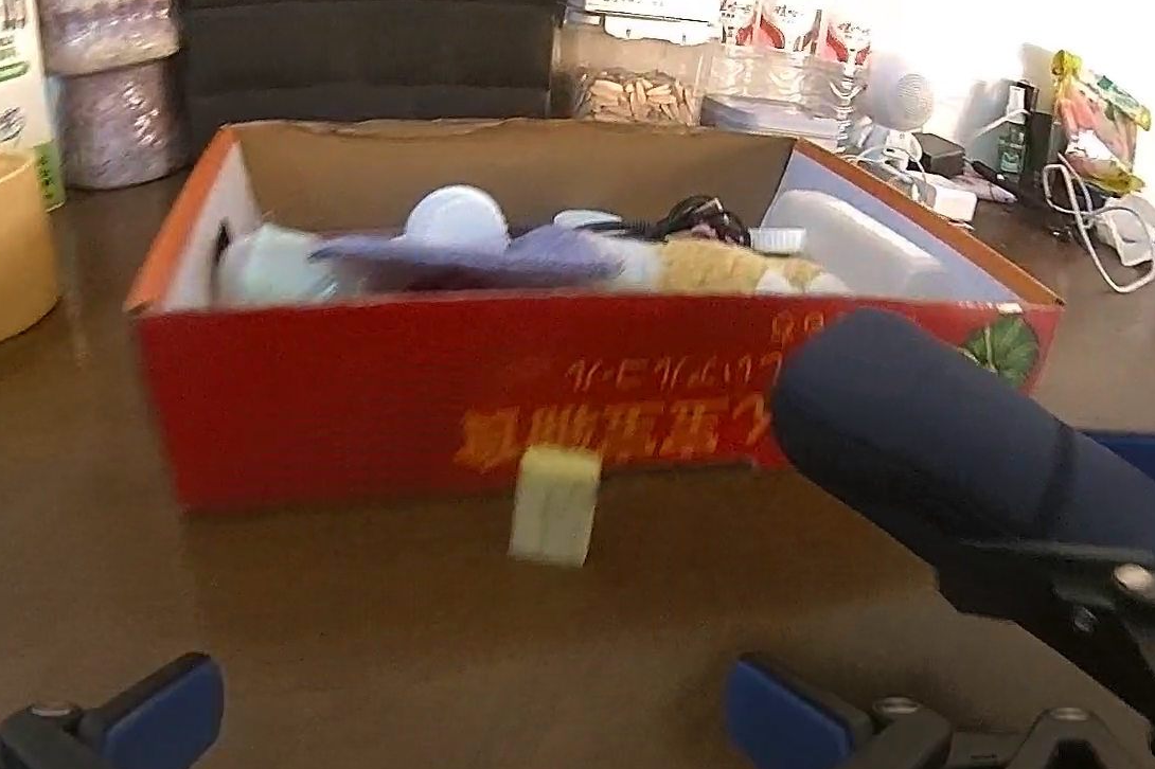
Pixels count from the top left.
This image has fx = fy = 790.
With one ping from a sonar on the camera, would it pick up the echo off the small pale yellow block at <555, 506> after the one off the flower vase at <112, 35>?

No

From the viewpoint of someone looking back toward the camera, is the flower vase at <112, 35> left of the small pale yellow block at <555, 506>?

No

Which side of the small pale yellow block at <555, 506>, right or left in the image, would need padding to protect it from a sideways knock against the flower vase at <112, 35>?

Left

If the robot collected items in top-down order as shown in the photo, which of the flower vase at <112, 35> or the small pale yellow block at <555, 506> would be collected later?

The small pale yellow block

